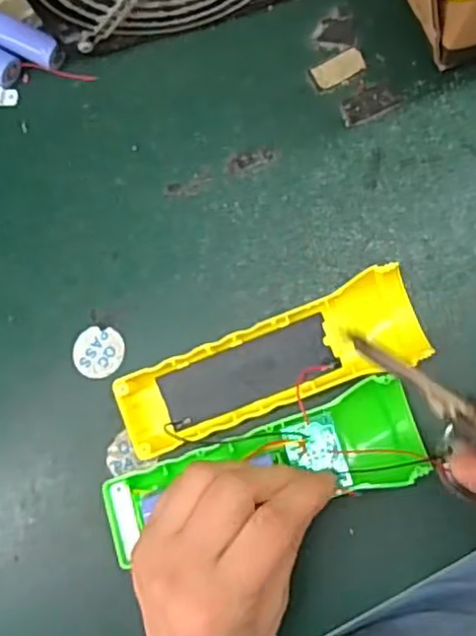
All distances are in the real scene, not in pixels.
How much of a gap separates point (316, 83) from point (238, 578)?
25.8 cm

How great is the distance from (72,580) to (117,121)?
0.244 metres

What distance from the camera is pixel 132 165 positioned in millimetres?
376

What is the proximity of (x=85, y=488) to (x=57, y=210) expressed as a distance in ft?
0.495

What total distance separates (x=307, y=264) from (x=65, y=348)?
0.138 m

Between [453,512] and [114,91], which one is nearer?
[453,512]

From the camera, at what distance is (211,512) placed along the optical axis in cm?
27.5

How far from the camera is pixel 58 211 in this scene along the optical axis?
38.1 centimetres

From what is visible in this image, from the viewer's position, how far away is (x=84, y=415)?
0.366m

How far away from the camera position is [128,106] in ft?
1.246

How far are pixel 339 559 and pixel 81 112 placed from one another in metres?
0.280

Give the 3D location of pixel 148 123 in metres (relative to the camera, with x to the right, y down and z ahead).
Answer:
(-0.050, -0.111, 0.377)

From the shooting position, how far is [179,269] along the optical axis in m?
0.369

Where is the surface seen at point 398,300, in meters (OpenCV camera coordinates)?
(0.084, -0.010, 0.339)

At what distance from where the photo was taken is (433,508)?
0.339m

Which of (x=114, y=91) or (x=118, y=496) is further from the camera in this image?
(x=114, y=91)

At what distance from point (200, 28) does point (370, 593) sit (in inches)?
12.64

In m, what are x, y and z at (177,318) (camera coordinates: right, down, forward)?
(-0.031, -0.001, 0.366)

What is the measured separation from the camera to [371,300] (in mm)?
338

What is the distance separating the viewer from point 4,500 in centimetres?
36.7
